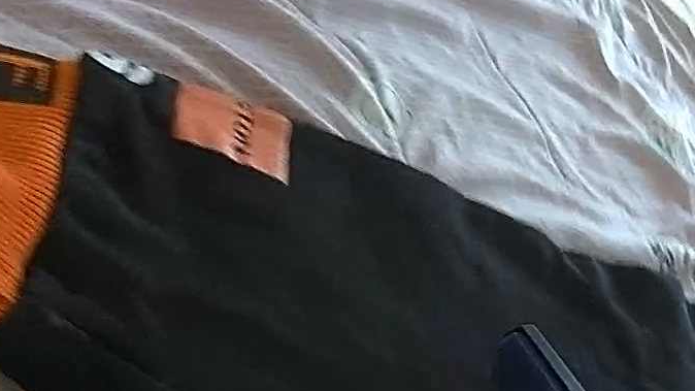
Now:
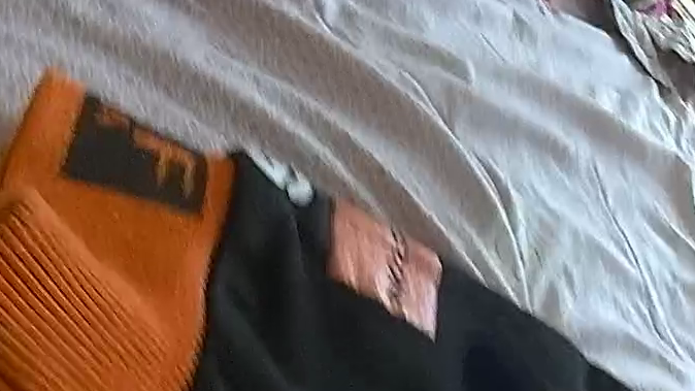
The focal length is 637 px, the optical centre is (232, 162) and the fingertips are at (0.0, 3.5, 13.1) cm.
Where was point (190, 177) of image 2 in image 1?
[42, 79]
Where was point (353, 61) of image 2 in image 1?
out of view
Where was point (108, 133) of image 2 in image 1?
out of view
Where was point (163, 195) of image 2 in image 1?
[21, 95]
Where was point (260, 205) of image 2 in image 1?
[103, 90]
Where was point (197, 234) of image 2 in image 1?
[50, 118]
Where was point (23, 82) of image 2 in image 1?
out of view
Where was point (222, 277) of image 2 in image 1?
[74, 147]
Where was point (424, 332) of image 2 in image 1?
[275, 176]
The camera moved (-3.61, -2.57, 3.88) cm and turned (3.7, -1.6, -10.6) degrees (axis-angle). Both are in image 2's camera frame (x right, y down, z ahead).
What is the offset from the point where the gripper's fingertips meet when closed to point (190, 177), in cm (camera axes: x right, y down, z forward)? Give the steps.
Match in image 1: (42, 79)
Lens distortion: small
With the camera's turn undone = (42, 79) rotated by (-3.7, 1.6, 10.6) degrees = (77, 89)
Parallax in x = 77 - 190 = -113 px
Pixels from centre = 77 - 232 = -155 px
Depth = (focal length * move right - pixels from centre * move ahead) / parallax = (637 * (-3.61) - (-155) * 3.88) / (-113) = (-2299.57 - (-601.4)) / (-113) = -1698.17 / (-113) = 15.0 cm
Right of the camera = (x - centre x) * depth / focal length = (190 - 232) * 15.0 / 637 = -1.0 cm
Down from the camera = (y - centre y) * depth / focal length = (177 - 162) * 15.0 / 637 = 0.4 cm
Offset = (right, down, depth) - fingertips = (-1.0, 0.4, 15.0) - (0.0, 3.5, 13.1) = (-1.0, -3.1, 1.9) cm
Between the fingers? no
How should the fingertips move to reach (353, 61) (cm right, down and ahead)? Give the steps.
Match in image 1: out of view, so can't triangulate
Estimated depth: about 22.5 cm
Right of the camera: about 4.4 cm
Down from the camera: about -3.7 cm
Offset = (right, down, depth) - fingertips = (4.4, -3.7, 22.5) - (0.0, 3.5, 13.1) = (4.4, -7.2, 9.4) cm
Between the fingers? no
